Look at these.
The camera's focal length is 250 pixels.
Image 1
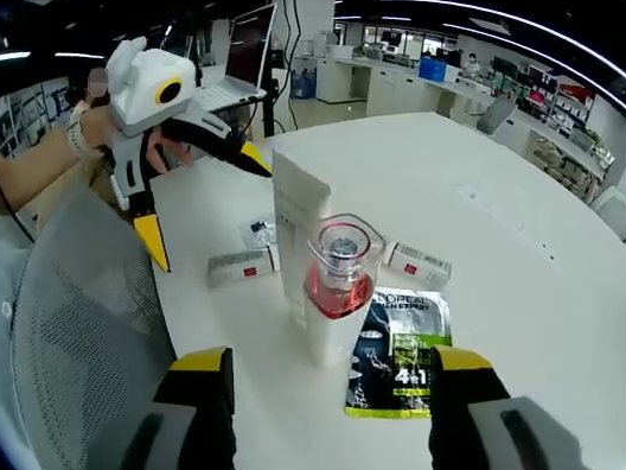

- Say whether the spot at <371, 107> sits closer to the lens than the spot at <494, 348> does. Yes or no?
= No
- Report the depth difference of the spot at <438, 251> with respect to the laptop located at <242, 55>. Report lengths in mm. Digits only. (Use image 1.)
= -226
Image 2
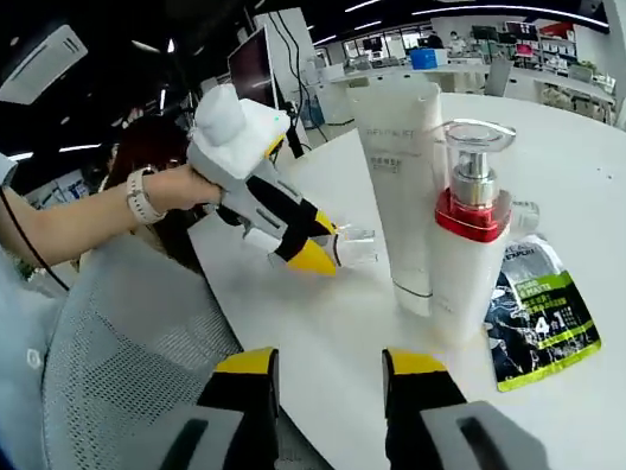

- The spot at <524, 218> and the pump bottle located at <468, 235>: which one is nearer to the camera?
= pump bottle located at <468, 235>
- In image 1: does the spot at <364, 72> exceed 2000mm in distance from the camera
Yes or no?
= Yes
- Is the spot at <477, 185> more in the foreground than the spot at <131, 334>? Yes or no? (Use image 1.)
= No
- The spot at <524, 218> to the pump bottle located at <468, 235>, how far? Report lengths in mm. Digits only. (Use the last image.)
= 204
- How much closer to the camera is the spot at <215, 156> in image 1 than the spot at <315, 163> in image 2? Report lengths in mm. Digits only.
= 331
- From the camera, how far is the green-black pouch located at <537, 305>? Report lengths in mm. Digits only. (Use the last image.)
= 149
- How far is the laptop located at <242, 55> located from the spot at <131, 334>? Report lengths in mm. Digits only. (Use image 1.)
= 728
